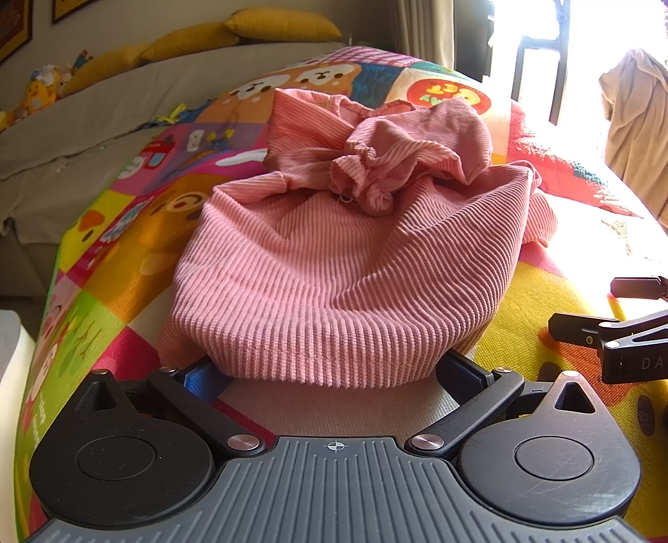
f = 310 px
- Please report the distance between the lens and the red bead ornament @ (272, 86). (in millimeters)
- I can't tell, because I don't see any red bead ornament.
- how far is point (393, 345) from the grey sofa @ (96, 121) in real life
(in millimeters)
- Estimated: 1518 mm.
